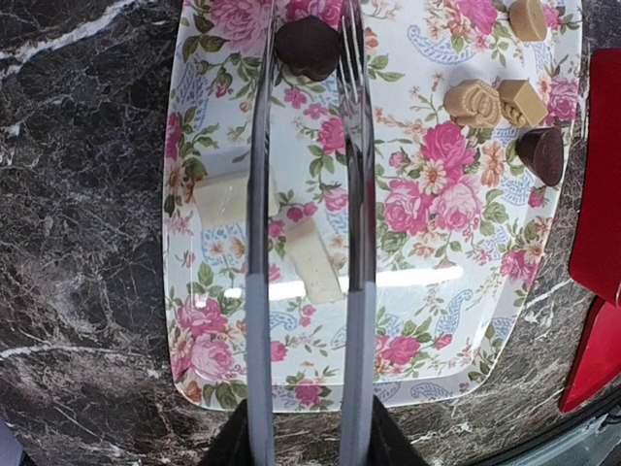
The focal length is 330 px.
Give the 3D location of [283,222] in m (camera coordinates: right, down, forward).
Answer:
(-0.009, -0.005, 0.154)

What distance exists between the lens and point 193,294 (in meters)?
0.162

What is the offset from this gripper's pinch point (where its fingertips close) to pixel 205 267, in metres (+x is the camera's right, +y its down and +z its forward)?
(-0.050, -0.038, 0.066)

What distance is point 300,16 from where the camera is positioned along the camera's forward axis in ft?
0.408

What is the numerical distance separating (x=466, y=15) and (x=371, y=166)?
13.0 cm

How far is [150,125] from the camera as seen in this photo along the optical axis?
0.443 ft

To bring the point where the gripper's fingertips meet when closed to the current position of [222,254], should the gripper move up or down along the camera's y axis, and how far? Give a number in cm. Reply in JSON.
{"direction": "up", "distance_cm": 4.4}

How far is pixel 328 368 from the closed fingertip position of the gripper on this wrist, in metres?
0.103

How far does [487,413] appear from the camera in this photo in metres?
0.249

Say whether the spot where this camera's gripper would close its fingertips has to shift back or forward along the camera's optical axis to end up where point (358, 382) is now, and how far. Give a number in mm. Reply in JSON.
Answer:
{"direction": "back", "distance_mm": 28}

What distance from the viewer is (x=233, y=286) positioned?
16.3cm

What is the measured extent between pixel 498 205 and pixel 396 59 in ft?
0.328

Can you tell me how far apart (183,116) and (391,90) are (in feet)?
0.304

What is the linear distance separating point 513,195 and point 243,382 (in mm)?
197

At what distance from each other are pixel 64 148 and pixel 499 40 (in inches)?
9.10

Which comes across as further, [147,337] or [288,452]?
[288,452]

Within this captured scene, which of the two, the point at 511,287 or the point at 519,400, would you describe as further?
the point at 519,400

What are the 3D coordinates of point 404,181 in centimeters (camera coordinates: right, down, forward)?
(5.0, -2.6, 15.6)

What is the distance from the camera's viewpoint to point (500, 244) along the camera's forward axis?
17.8 cm

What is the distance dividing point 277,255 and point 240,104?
72mm

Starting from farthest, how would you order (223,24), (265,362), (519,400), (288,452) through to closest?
(519,400) → (288,452) → (223,24) → (265,362)

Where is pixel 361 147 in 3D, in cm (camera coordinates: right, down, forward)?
(1.4, -2.1, 7.7)

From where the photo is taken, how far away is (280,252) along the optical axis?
0.524ft

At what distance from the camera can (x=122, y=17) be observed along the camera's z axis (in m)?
0.115

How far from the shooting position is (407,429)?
0.233 metres

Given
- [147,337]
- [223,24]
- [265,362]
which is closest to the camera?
[265,362]

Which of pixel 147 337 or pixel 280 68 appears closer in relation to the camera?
pixel 280 68
